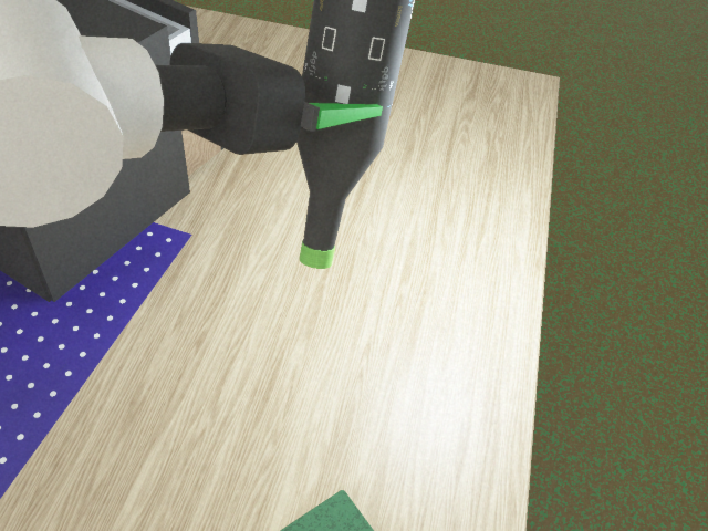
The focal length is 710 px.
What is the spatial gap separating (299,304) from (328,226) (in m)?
0.27

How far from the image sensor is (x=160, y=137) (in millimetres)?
869

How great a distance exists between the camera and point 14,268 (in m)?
0.83

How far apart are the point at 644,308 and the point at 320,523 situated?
66.10 inches

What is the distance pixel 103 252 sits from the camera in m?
0.88

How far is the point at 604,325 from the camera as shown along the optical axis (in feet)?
6.62

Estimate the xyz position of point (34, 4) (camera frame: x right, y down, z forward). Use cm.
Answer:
(-16.8, -13.7, 37.4)

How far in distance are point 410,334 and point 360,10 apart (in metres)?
0.43

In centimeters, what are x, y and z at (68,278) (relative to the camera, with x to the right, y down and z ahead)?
(-33.8, 1.5, 84.0)

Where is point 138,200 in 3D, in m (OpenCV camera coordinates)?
(-0.269, -0.081, 0.888)

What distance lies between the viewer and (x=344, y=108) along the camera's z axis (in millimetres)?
500

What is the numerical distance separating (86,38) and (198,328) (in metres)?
0.48

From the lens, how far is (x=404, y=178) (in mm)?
1029

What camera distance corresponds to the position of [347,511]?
657mm

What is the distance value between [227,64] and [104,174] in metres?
0.12

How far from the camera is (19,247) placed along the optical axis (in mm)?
779

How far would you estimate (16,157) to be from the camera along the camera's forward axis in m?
0.35
